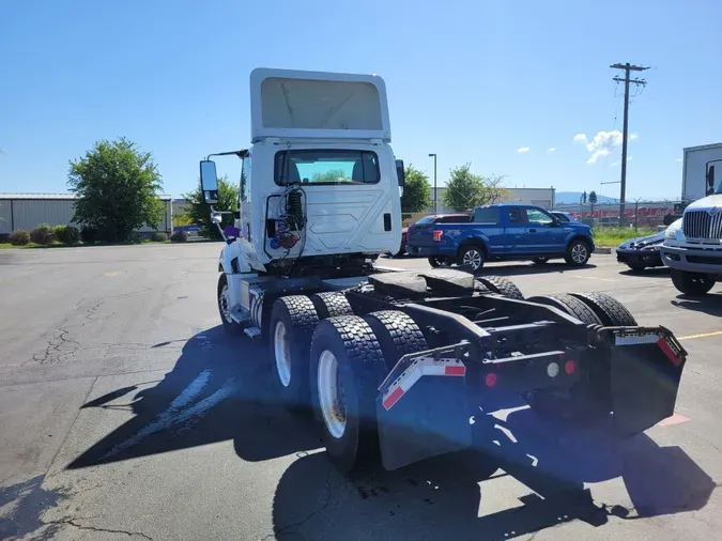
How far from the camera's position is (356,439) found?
11.7ft

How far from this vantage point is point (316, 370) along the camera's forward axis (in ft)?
14.0

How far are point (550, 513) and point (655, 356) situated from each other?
50.8 inches

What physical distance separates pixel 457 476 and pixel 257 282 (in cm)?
386

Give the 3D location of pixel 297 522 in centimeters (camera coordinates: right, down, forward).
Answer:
(-36, 144, 321)

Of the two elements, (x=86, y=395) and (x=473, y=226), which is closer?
(x=86, y=395)

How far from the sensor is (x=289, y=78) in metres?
6.93

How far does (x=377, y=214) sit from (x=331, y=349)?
11.7ft

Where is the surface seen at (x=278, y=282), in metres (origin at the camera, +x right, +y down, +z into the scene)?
(-0.94, 0.14, 6.41)

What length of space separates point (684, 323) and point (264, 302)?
626 centimetres

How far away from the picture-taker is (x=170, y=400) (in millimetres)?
5496

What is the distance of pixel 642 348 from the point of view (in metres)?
3.67

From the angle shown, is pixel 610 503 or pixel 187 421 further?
pixel 187 421

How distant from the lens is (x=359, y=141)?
7160 millimetres

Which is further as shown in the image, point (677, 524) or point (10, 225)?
point (10, 225)

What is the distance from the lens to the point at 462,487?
3.57 metres

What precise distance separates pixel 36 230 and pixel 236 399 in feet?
159

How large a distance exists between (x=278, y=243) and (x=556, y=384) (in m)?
4.02

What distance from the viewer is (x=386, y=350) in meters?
3.65

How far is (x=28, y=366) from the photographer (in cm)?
694

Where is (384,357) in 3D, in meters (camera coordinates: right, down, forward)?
(0.15, 0.56, 3.62)

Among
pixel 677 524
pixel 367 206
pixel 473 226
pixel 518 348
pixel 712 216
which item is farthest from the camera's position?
pixel 473 226

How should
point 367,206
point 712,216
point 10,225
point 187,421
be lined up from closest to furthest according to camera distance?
1. point 187,421
2. point 367,206
3. point 712,216
4. point 10,225
